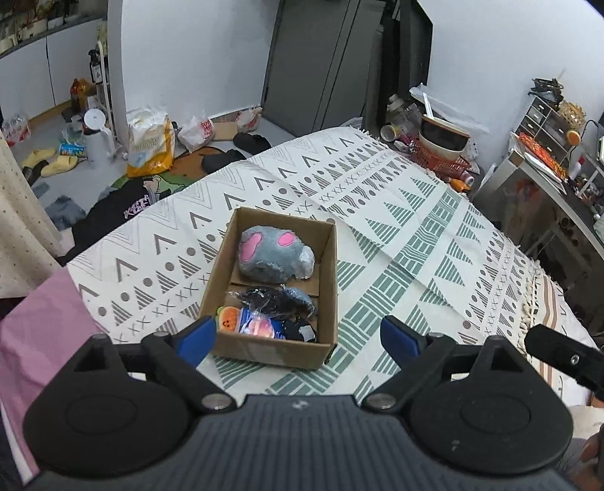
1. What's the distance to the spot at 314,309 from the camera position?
The depth is 0.391 meters.
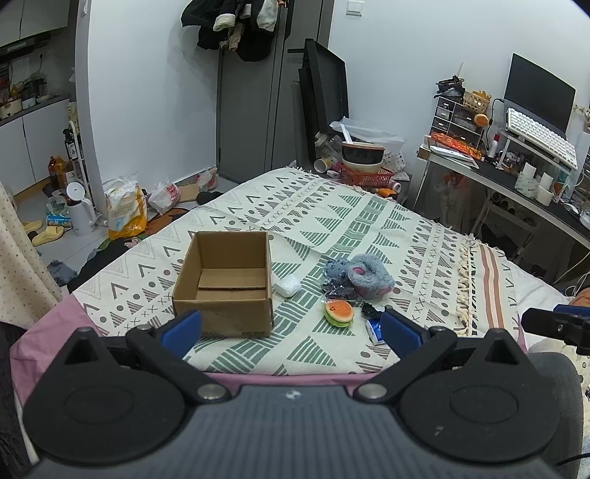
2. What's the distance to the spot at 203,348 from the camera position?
The depth is 0.415 meters.
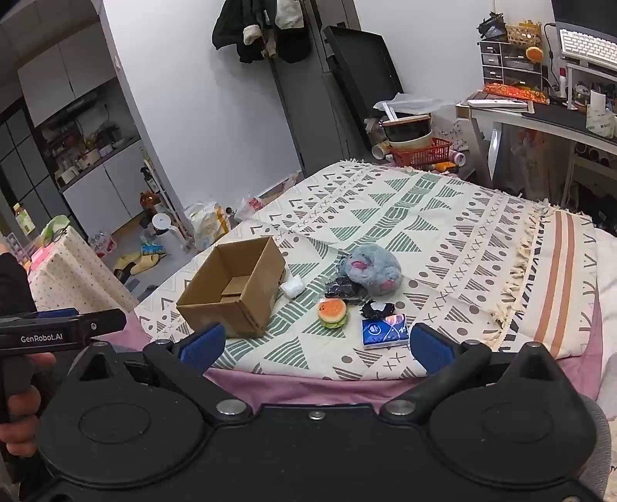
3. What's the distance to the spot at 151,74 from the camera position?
The depth is 1.154 meters.
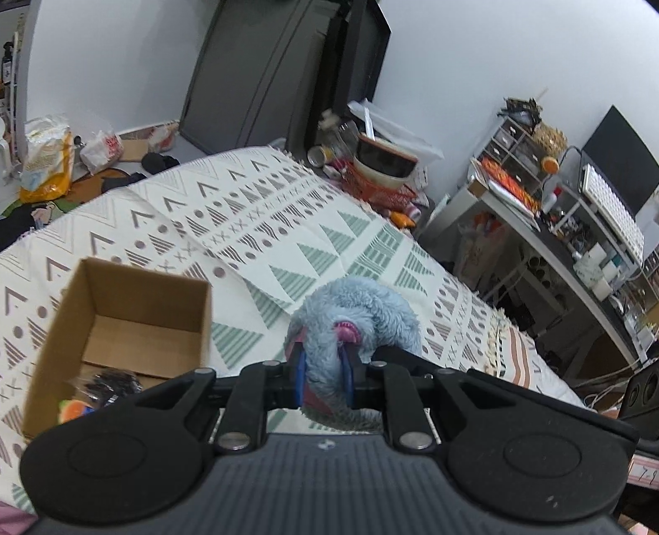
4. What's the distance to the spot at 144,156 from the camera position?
The depth is 1.202 meters.
